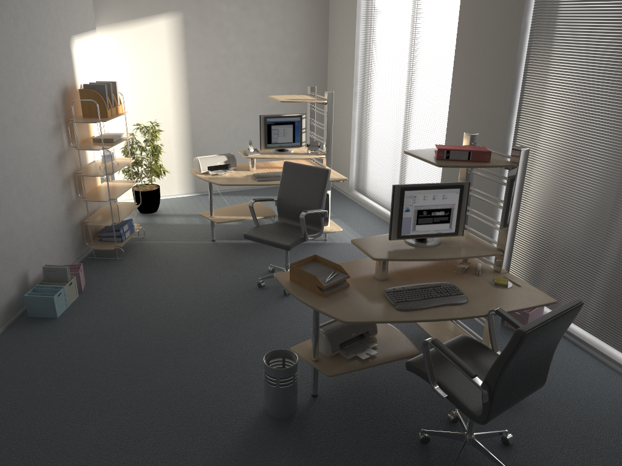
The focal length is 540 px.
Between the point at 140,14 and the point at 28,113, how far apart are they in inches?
100

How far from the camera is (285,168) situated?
16.2 ft

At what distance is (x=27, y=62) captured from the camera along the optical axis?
438cm

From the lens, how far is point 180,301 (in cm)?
462

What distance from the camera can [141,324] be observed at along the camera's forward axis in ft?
14.0

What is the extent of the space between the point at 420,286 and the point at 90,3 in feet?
14.5

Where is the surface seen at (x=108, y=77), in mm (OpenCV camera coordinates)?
(-2433, -1871, 6469)

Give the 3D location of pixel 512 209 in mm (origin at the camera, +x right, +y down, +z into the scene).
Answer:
(1269, -147, 3386)

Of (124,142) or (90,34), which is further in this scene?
(124,142)

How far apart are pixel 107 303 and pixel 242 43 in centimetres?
395

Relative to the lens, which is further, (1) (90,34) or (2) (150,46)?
(2) (150,46)

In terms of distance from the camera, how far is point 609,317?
3899 mm

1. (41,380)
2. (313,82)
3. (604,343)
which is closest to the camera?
(41,380)

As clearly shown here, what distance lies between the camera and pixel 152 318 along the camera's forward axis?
4353mm

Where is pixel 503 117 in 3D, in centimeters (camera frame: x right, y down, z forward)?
(162, -97, 452)

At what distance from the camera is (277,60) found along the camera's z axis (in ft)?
23.6

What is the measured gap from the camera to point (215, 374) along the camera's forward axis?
145 inches

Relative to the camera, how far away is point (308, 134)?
6.25m

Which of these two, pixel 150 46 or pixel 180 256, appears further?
pixel 150 46

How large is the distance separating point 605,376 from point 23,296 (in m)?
4.50

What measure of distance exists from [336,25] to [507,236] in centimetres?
467

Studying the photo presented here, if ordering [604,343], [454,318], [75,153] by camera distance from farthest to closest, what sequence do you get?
1. [75,153]
2. [604,343]
3. [454,318]

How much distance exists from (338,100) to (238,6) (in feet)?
5.72
